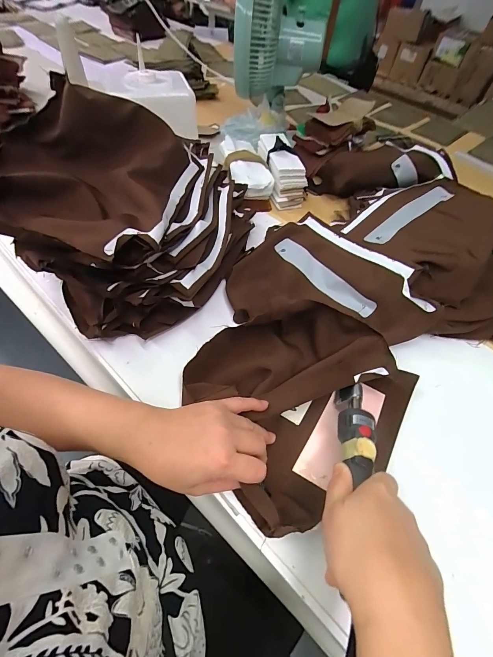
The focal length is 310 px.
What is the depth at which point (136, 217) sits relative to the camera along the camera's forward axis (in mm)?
395

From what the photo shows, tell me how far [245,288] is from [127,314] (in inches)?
6.84

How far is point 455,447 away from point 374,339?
0.562 ft

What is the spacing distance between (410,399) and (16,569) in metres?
0.419

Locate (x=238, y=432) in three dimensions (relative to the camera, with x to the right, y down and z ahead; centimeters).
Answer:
(-0.8, 10.2, 30.0)

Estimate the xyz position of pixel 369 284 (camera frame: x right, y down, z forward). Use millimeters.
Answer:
(182, -65, 455)

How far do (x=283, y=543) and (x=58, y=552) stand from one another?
0.653ft

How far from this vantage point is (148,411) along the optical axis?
0.309 m

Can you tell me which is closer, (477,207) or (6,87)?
(477,207)

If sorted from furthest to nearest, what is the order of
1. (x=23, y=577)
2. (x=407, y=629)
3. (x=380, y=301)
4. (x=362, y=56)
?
(x=362, y=56)
(x=380, y=301)
(x=23, y=577)
(x=407, y=629)

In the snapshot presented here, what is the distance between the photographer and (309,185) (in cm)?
64.7

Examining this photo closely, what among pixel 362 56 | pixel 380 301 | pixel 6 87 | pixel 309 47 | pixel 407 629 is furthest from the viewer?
pixel 362 56

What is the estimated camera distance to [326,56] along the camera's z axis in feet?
3.672

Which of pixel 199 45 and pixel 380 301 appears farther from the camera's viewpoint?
pixel 199 45

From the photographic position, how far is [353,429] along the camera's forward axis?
0.314m

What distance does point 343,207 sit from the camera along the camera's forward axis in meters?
0.641

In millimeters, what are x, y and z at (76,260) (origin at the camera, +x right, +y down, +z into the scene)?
(-189, -75, 341)

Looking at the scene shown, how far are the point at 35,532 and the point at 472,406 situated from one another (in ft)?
1.609

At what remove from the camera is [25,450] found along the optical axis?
23.9 cm

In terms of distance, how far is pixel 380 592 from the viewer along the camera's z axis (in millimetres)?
179

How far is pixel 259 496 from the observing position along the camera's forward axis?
28.7 cm

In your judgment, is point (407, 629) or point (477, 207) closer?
point (407, 629)

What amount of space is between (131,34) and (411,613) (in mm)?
1922
